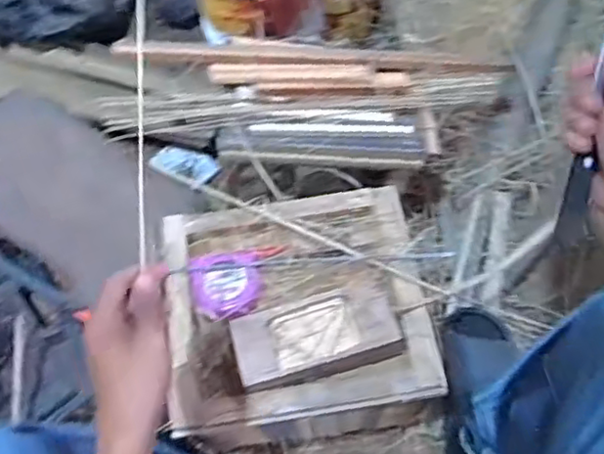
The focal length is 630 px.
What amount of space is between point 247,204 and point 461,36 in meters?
0.515

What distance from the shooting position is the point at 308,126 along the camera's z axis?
0.784 m

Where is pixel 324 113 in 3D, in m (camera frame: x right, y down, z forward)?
(0.029, -0.141, 0.790)

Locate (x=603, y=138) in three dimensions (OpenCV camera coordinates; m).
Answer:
(0.206, -0.060, 0.430)

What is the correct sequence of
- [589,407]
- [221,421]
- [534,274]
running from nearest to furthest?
[589,407]
[221,421]
[534,274]

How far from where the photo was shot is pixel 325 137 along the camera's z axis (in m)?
0.781

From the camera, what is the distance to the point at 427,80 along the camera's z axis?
2.685 ft

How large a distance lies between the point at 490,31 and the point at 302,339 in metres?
0.616

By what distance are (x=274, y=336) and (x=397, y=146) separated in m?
0.286

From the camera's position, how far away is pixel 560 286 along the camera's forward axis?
2.998ft

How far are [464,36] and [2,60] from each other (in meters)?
0.780

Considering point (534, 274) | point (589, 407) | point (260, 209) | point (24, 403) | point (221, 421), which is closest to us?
point (589, 407)

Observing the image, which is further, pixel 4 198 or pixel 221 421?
pixel 4 198

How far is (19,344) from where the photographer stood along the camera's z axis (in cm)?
83.1

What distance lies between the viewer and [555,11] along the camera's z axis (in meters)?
1.066

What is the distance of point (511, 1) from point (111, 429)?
99.0cm

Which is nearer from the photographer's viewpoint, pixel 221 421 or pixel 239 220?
pixel 221 421

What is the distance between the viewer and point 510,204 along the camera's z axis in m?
0.942

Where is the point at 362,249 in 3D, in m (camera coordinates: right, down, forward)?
(0.070, 0.027, 0.736)

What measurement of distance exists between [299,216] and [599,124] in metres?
0.384

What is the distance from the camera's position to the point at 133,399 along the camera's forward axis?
0.426 metres

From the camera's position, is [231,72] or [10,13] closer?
[231,72]

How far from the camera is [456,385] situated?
32.93 inches
